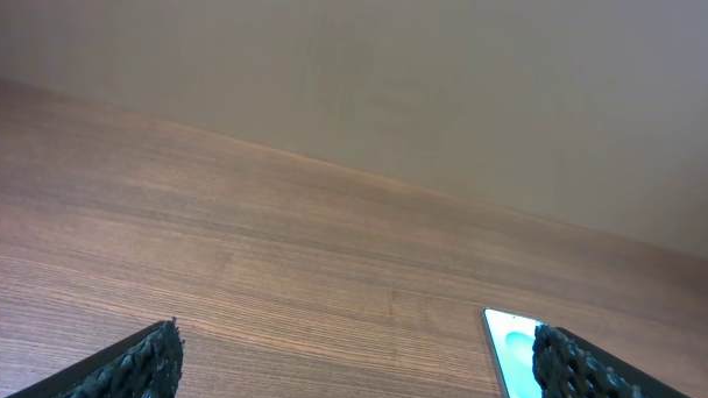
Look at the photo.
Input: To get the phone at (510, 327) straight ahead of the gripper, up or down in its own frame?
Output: down
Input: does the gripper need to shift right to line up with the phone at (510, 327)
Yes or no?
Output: yes
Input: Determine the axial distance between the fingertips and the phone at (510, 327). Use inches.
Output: around 8.6 inches
